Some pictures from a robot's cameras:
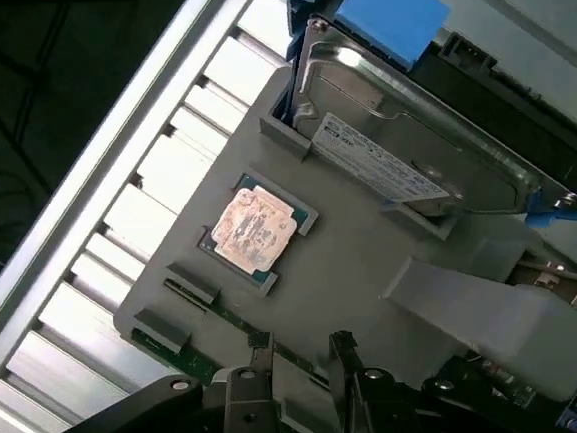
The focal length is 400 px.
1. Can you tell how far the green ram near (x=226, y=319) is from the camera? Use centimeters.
The green ram near (x=226, y=319) is at a depth of 23.3 centimetres.
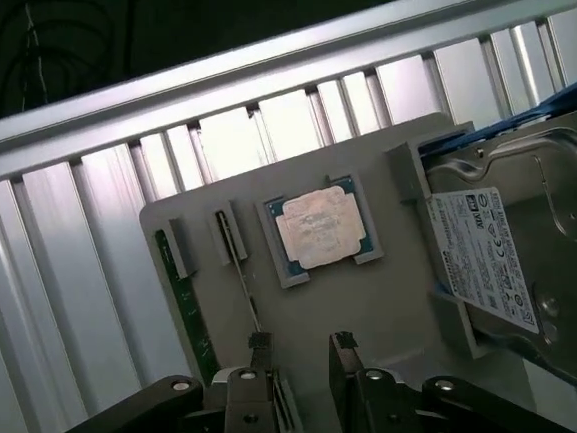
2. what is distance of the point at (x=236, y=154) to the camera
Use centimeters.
From the viewpoint of this photo, the point at (x=236, y=154) is 25.1 centimetres away.
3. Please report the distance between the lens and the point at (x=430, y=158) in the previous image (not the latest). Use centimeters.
The picture puts the point at (x=430, y=158) in the previous image (not the latest) at a depth of 14.2 centimetres.
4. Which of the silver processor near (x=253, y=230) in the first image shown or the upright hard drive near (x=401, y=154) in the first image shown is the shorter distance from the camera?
In the depth comparison of the silver processor near (x=253, y=230) in the first image shown and the upright hard drive near (x=401, y=154) in the first image shown, the closer one is the upright hard drive.
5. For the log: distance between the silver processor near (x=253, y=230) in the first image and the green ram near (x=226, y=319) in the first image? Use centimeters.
Straight-line distance, the silver processor near (x=253, y=230) in the first image to the green ram near (x=226, y=319) in the first image: 5.6 centimetres.
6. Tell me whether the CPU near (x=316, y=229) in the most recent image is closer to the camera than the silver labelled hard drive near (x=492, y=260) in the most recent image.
Nope.
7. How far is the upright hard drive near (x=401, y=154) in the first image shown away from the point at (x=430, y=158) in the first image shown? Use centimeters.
Measured in 3D, the distance from the upright hard drive near (x=401, y=154) in the first image shown to the point at (x=430, y=158) in the first image shown is 1.5 centimetres.
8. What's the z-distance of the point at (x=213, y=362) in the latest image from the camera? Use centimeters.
The range from the camera to the point at (x=213, y=362) in the latest image is 23.9 centimetres.
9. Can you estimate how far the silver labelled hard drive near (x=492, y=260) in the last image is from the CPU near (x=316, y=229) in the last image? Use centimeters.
The distance of the CPU near (x=316, y=229) in the last image from the silver labelled hard drive near (x=492, y=260) in the last image is about 9.5 centimetres.
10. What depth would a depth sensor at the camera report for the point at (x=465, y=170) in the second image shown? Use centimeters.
Along the camera's viewing axis, the point at (x=465, y=170) in the second image shown is 17.5 centimetres out.
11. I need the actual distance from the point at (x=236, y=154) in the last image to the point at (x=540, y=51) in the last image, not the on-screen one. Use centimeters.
The point at (x=540, y=51) in the last image lies at a distance from the point at (x=236, y=154) in the last image of about 21.0 centimetres.
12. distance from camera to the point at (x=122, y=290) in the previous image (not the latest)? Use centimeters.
Relative to the camera, the point at (x=122, y=290) in the previous image (not the latest) sits at a depth of 25.8 centimetres.
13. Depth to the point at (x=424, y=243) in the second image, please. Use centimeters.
From the lens, the point at (x=424, y=243) in the second image is about 25.0 centimetres away.
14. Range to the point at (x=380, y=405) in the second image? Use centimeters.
Seen from the camera, the point at (x=380, y=405) in the second image lies at a depth of 9.0 centimetres.
